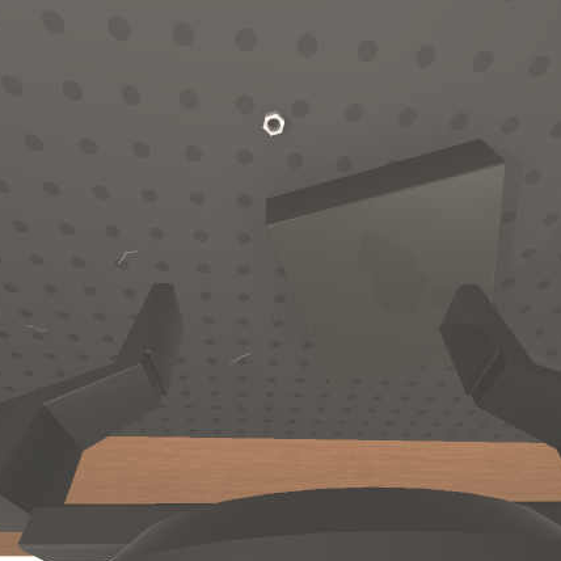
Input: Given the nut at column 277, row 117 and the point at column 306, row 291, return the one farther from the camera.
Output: The point at column 306, row 291.
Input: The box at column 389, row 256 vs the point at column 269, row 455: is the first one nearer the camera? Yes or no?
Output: Yes.
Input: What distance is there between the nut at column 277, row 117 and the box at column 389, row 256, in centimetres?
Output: About 9.6 cm.
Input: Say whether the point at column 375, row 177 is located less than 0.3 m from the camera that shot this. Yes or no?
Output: Yes.
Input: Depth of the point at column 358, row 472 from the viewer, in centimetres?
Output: About 217.9 cm.
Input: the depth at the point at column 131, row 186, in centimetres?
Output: About 20.0 cm.
